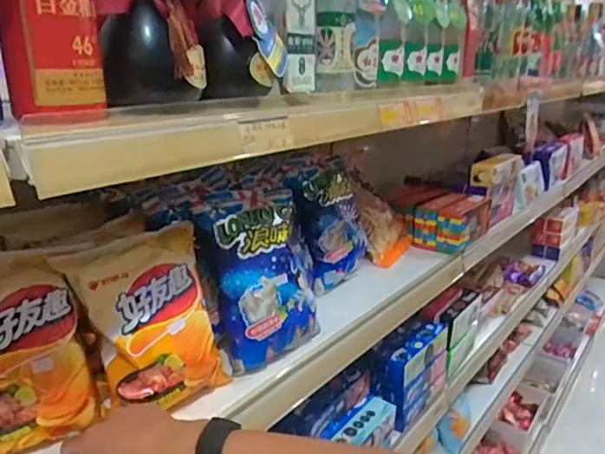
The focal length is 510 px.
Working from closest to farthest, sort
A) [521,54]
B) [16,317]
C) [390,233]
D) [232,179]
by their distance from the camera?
1. [16,317]
2. [232,179]
3. [390,233]
4. [521,54]

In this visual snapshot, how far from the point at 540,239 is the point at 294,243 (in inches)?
56.17

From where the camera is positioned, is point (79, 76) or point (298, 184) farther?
point (298, 184)

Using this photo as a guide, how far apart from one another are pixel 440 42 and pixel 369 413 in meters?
0.718

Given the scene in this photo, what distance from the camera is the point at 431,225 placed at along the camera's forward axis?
3.679ft

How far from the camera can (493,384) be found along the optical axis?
5.683 feet

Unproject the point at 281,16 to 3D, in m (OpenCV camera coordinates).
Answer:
(-0.027, -0.270, 0.656)

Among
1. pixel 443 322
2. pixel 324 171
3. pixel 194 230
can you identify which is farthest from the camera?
pixel 443 322

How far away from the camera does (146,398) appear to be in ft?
1.857

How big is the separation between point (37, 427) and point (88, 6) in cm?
41.1

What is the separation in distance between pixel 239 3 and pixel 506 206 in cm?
104.2

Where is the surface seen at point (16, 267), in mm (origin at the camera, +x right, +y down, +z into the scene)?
(-298, 42, 536)

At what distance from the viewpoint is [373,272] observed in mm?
994

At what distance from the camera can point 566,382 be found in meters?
2.238

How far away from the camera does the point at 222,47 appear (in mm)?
555

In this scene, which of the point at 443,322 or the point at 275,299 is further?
the point at 443,322

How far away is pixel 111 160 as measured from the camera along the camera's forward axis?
0.463 metres

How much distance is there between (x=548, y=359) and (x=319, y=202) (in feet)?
5.679

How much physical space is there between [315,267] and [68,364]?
1.453 feet

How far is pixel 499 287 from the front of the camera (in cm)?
162.8

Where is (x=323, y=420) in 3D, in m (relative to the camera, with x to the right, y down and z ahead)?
(0.038, 0.345, 0.914)

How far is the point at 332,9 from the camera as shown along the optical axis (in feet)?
2.327
